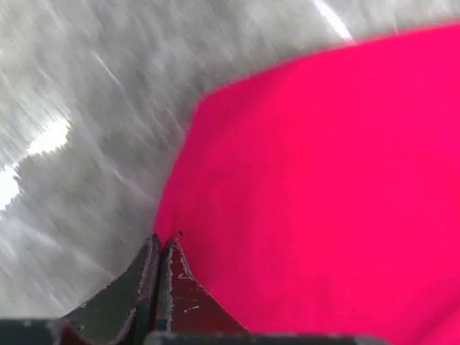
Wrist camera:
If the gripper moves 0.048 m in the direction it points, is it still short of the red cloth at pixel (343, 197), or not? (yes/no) No
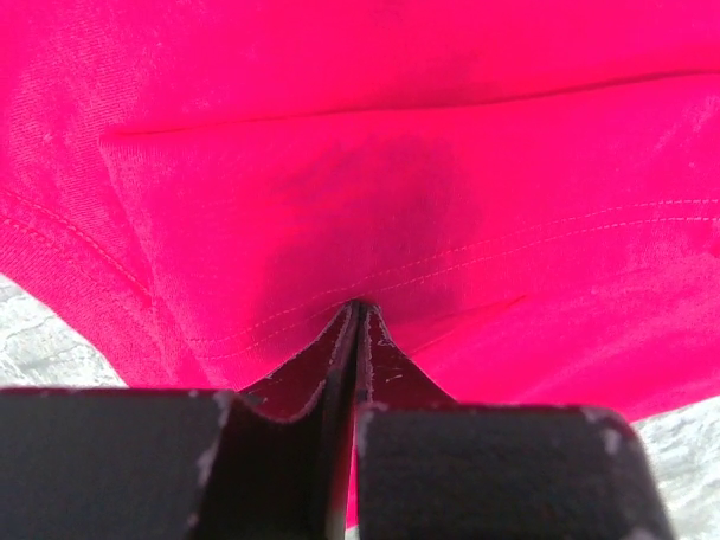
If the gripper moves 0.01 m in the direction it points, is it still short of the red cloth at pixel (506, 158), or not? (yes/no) Yes
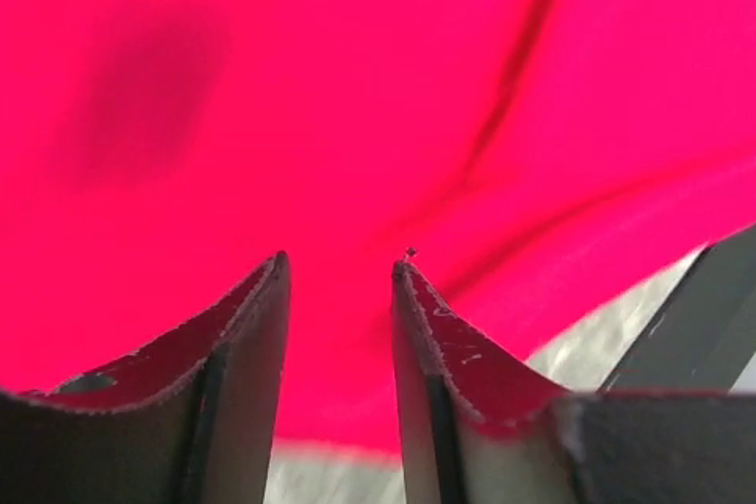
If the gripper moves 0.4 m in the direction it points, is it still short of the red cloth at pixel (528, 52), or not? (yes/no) No
